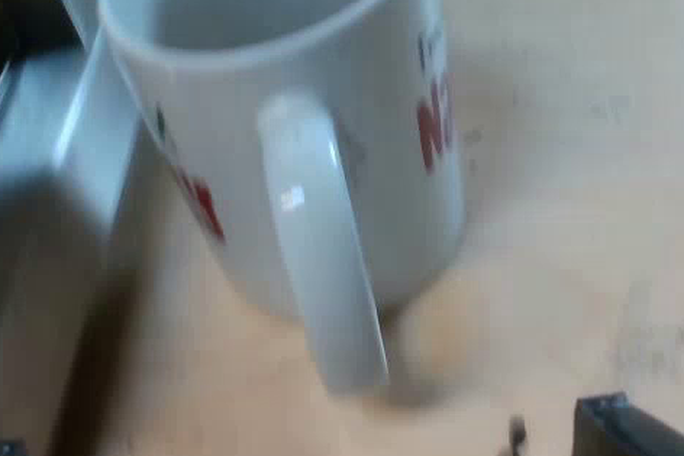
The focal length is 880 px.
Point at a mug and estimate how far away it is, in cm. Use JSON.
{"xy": [296, 96], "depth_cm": 19.5}
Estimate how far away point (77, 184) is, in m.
0.259
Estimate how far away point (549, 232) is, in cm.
26.3
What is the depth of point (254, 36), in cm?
25.9
